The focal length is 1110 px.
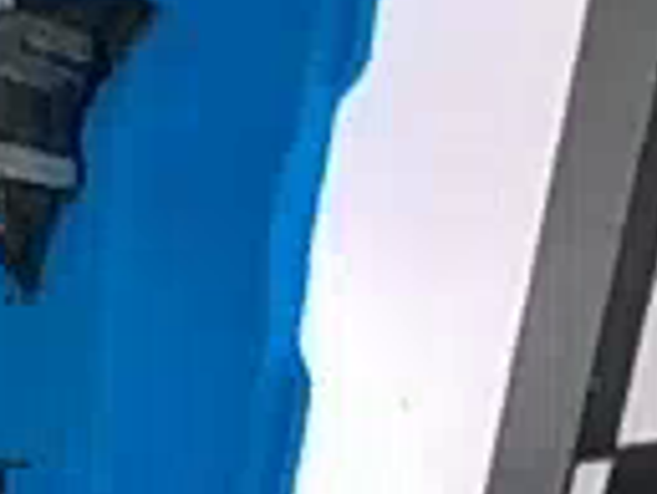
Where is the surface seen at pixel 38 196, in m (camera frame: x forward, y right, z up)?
(0.301, -0.078, 0.013)

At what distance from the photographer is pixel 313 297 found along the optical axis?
408 millimetres

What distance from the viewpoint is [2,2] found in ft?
0.94

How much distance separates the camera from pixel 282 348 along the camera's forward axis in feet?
1.04

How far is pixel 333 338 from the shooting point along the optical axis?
1.376 feet

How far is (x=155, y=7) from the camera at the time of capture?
32.1 cm

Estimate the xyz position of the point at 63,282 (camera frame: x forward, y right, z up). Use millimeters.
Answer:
(345, -82, -12)

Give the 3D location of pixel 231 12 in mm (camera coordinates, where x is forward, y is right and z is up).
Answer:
(319, -27, 66)

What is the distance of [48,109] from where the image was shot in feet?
0.98

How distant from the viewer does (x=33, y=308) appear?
0.34 metres

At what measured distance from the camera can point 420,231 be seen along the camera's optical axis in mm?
436

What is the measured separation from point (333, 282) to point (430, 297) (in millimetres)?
52

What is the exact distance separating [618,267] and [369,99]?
1480 mm

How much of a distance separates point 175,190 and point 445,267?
14.9cm

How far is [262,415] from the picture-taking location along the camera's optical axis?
0.32 metres

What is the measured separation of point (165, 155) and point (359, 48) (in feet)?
0.24
